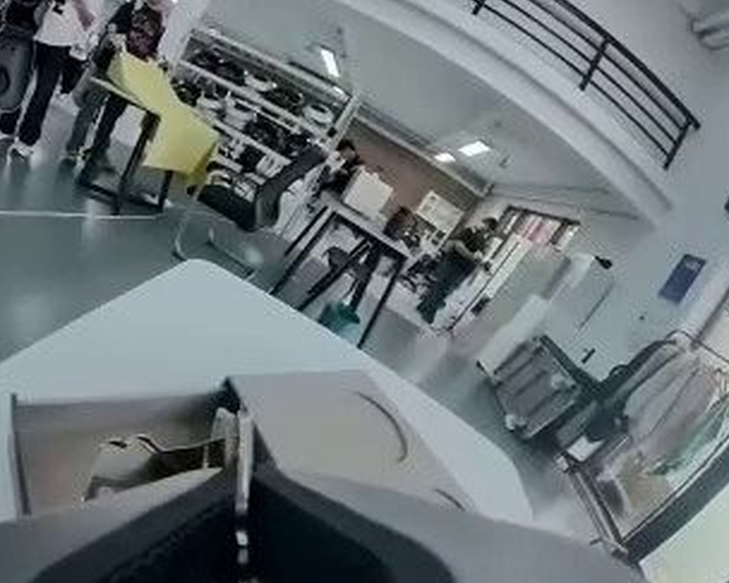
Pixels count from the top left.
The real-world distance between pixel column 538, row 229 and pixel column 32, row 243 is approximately six hundred sixty-one centimetres.
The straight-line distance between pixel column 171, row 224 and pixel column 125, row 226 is forty-eight centimetres.
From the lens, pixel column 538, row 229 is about six hundred seven centimetres away.
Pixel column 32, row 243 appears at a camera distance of one hundred twenty-four centimetres.
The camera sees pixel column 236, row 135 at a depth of three hundred fifty-three centimetres.
